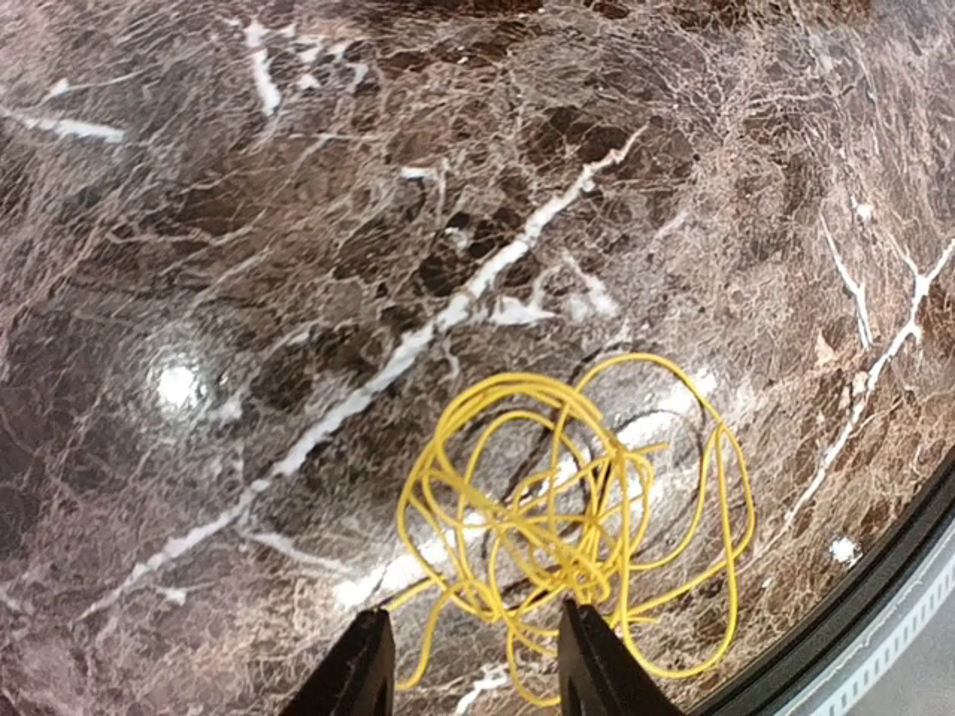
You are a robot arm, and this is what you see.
TCP to the yellow coil along tool axis (centimetres) ... 6.2
the yellow coil lateral side ... right
